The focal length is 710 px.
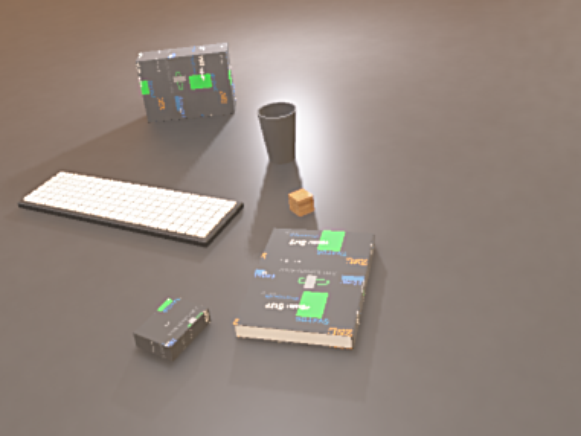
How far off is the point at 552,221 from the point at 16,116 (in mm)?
1286

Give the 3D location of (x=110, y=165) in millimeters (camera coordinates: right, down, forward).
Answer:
(-378, -110, 1452)

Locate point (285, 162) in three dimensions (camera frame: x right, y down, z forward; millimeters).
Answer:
(-10, -109, 1381)

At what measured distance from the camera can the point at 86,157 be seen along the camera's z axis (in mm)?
1495

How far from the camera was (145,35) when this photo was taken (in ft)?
7.267

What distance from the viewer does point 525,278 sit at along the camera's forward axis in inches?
40.55

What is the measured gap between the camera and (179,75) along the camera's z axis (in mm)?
1559

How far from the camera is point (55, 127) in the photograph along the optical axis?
5.430 feet

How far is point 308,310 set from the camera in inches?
38.35

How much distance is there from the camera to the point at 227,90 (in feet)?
5.186

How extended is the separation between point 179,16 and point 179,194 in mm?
1277

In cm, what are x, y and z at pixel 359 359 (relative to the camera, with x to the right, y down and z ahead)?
(8.5, 17.7, 92.3)

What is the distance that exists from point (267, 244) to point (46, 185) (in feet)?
1.730

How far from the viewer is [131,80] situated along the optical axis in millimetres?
1878

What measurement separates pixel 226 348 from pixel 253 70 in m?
1.042

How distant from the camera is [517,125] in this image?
142.2 centimetres

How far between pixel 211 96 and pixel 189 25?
2.542ft

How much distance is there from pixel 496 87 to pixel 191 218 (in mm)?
780
